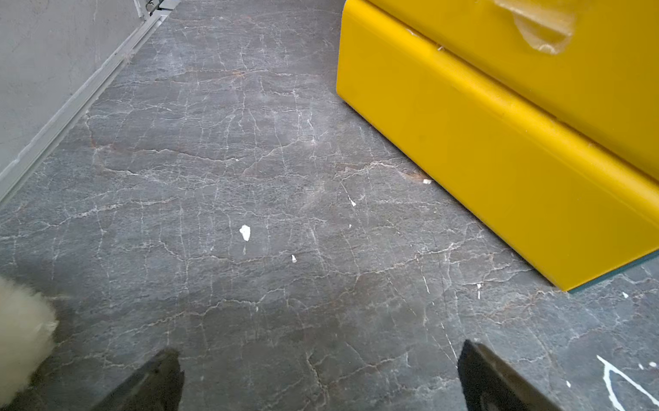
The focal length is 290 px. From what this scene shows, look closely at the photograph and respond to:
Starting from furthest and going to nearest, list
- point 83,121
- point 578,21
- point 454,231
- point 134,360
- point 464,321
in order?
point 83,121 → point 454,231 → point 464,321 → point 134,360 → point 578,21

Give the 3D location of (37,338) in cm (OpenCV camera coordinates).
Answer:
(-13.2, 5.6, 12.7)

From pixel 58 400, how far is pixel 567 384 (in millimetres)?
236

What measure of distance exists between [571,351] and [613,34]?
14.0 centimetres

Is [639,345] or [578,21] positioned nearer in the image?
[578,21]

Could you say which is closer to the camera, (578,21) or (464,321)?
(578,21)

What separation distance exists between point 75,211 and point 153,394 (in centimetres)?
15.0

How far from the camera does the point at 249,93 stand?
24.7 cm

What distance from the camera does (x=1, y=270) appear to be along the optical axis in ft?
0.498

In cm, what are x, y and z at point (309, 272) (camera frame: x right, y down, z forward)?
(-1.2, 3.6, 16.5)

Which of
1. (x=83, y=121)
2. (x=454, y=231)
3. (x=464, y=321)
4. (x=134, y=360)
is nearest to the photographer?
(x=134, y=360)

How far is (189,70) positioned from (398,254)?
23.6 centimetres

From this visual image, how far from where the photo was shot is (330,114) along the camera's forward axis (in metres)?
0.240

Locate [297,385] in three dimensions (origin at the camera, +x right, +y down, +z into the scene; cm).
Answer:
(-1.5, 7.9, 13.5)

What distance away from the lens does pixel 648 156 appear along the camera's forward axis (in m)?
0.114

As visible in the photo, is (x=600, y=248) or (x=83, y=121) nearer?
(x=600, y=248)

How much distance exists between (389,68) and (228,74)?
151 mm

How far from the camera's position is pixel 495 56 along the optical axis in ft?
0.449

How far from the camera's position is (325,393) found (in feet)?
0.441

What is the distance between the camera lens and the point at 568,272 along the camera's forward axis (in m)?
0.160

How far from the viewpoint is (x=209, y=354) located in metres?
0.139

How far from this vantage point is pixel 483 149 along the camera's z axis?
164mm

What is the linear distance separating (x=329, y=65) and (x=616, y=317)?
0.886 ft
